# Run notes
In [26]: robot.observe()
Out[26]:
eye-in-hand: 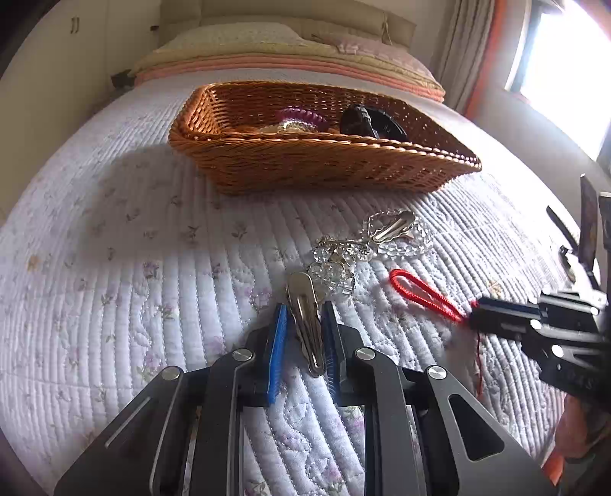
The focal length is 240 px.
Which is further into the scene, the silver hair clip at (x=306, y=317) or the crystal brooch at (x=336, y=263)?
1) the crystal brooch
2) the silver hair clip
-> 1) the crystal brooch
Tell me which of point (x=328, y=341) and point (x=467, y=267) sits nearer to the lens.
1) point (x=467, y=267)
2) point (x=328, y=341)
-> 2) point (x=328, y=341)
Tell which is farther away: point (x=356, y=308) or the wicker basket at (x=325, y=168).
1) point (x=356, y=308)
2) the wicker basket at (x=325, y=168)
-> 2) the wicker basket at (x=325, y=168)
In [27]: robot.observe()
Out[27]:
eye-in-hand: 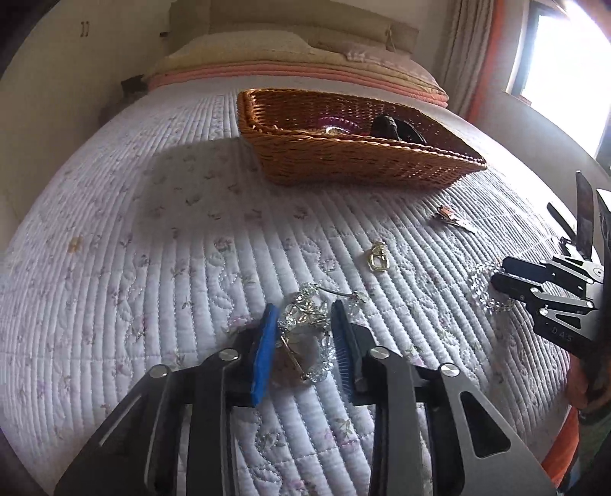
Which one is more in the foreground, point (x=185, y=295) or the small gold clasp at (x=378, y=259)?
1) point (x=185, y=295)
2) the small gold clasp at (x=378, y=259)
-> 1) point (x=185, y=295)
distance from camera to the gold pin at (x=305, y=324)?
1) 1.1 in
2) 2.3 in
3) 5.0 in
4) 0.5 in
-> 3) 5.0 in
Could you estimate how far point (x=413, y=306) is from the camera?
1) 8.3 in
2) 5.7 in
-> 2) 5.7 in
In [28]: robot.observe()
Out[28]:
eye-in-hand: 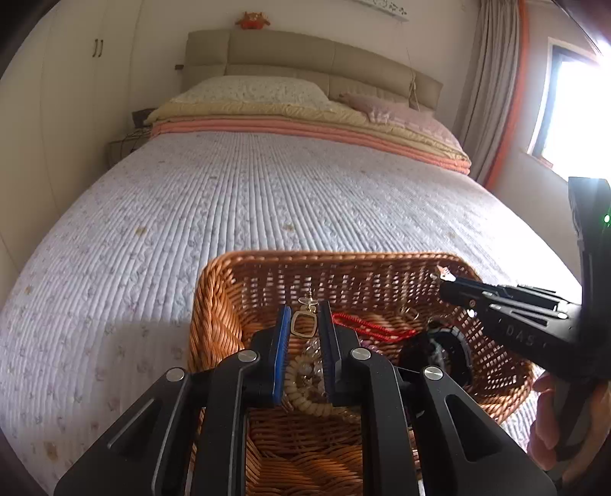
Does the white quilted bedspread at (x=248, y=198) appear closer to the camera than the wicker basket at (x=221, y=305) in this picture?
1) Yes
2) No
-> 2) No
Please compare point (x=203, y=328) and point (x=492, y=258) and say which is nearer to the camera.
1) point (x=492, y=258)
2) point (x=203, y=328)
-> 2) point (x=203, y=328)
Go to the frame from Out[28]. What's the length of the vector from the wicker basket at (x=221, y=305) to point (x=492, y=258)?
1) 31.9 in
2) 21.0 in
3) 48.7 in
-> 2) 21.0 in
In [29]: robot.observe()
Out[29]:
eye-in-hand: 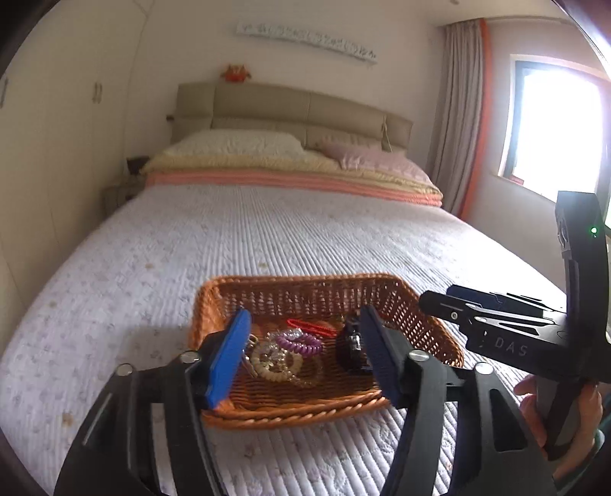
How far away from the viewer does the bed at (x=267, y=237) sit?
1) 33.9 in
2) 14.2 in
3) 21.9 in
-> 3) 21.9 in
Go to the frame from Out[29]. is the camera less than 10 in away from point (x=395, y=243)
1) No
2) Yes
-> 1) No
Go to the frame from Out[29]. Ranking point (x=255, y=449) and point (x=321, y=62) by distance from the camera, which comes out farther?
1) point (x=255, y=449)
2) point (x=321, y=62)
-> 2) point (x=321, y=62)
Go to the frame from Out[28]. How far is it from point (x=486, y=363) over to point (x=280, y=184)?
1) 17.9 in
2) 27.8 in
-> 1) 17.9 in
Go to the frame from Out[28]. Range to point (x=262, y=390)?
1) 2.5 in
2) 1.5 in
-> 1) 2.5 in
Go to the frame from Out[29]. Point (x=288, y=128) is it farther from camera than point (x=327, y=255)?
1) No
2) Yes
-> 2) Yes
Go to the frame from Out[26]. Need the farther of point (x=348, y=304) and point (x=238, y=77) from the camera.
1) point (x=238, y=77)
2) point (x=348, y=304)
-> 1) point (x=238, y=77)
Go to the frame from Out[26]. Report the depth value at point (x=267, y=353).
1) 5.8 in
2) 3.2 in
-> 2) 3.2 in
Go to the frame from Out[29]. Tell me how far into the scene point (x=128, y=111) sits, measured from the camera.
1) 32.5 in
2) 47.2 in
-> 2) 47.2 in
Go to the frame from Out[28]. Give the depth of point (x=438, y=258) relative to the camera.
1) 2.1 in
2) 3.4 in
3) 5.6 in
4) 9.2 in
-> 4) 9.2 in
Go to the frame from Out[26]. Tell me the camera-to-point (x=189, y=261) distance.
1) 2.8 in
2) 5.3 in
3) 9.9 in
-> 2) 5.3 in
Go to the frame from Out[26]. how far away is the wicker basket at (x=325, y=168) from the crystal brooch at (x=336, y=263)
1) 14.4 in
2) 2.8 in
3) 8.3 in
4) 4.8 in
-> 2) 2.8 in
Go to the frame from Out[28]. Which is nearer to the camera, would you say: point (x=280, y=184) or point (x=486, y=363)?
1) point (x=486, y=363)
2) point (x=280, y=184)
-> 1) point (x=486, y=363)
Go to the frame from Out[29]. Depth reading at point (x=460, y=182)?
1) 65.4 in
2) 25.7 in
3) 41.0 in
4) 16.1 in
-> 1) 65.4 in
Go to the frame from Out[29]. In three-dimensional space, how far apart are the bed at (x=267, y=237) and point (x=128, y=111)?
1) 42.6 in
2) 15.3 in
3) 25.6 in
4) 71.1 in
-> 4) 71.1 in
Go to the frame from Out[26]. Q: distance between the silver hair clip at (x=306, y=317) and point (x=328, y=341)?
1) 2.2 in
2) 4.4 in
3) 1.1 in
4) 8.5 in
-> 3) 1.1 in
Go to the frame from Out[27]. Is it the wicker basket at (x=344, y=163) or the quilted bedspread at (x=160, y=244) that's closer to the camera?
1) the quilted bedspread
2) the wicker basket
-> 1) the quilted bedspread
